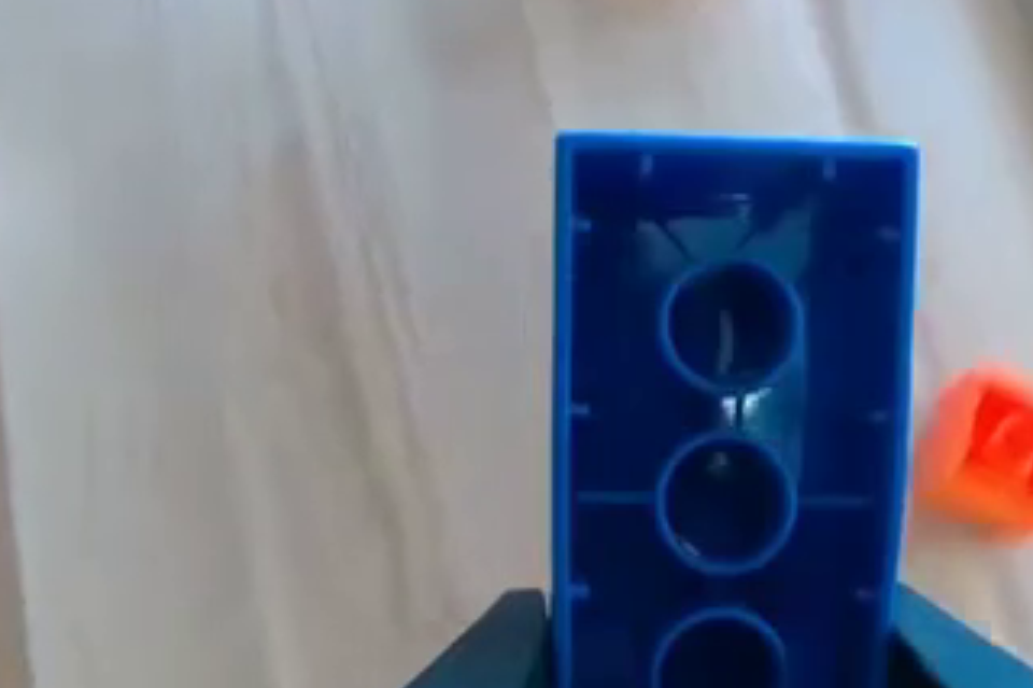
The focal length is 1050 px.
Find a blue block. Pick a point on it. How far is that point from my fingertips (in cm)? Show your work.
Where the fingertips would meet: pixel (699, 634), depth ≈ 10.9 cm
Blue block: pixel (731, 237), depth ≈ 9.3 cm
Ahead = object depth - fingertip depth = 9.3 - 10.9 = -1.6 cm
Right of the fingertips ≈ 0.1 cm
Down from the fingertips ≈ -3.8 cm
Total distance = √(ahead² + right² + down²) = √((-1.6)² + 0.1² + (-3.8)²) = 4.1 cm
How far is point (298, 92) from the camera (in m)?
0.256
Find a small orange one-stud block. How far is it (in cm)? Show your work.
Pixel: (999, 453)
Edges: (976, 522), (1024, 378)
Size in the image = √((1024 - 976)² + (522 - 378)²) = 152 px
Physical size ≈ 3.8 cm
Depth = focal length · physical size / size in the image = 1050 · 3.8 / 152 = 26.2 cm
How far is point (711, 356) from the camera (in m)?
0.094
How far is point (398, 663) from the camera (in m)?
0.226
